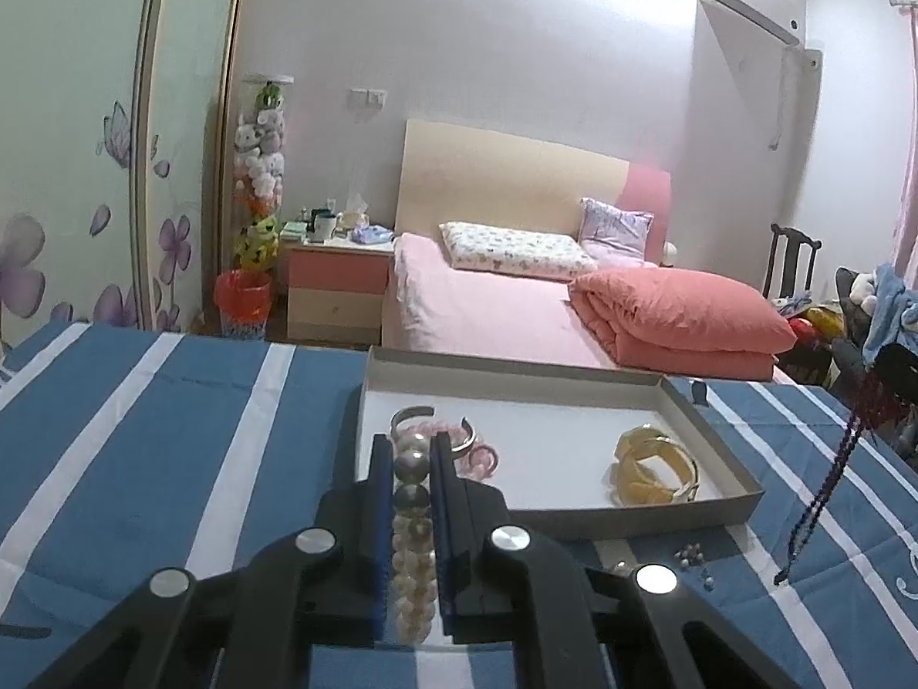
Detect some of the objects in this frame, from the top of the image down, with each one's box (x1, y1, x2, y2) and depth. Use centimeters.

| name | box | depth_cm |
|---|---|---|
| white patterned pillow | [579, 198, 653, 261] | 218.5 |
| white patterned pillow | [440, 221, 598, 282] | 190.9 |
| black wooden chair | [763, 223, 822, 298] | 200.4 |
| wooden nightstand | [282, 238, 394, 345] | 202.8 |
| pink folded quilt | [569, 269, 795, 380] | 120.9 |
| red trash bin | [213, 270, 272, 339] | 190.0 |
| white tray | [356, 348, 763, 540] | 41.4 |
| yellow bracelet | [612, 425, 699, 505] | 32.6 |

